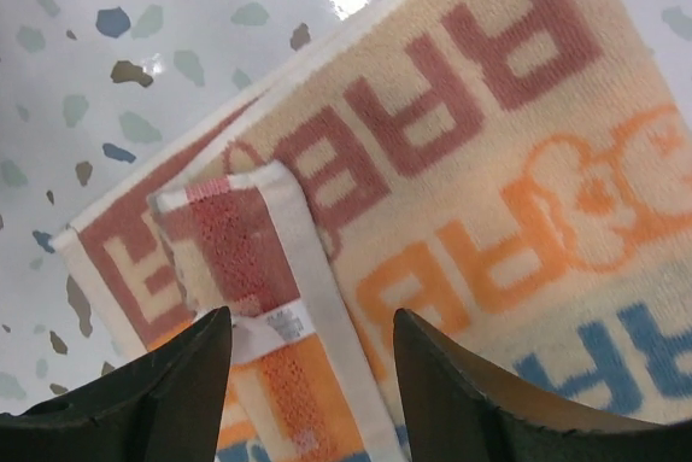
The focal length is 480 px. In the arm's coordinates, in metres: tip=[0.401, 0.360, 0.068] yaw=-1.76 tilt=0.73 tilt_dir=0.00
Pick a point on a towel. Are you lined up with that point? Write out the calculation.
Towel: pixel (240, 234)
Going straight down, the gripper lands at: (331, 288)
Gap right in the picture ≈ -0.034 m
Gap up in the picture ≈ 0.023 m
Picture right, in the arm's axes = (cos(yaw), sin(yaw)) = (cos(-1.76), sin(-1.76)) = (-0.188, -0.982)
Picture up, in the arm's axes = (-sin(yaw), cos(yaw)) = (0.982, -0.188)
Move = gap right × picture right + gap up × picture up = -0.034 × (-0.188, -0.982) + 0.023 × (0.982, -0.188) = (0.029, 0.029) m
New position = tip + move = (0.401, 0.360) + (0.029, 0.029) = (0.430, 0.389) m
Length of the move = √(0.029² + 0.029²) = 0.041 m
Lined up (within 0.02 m)? 0.041 ≥ 0.02, so no
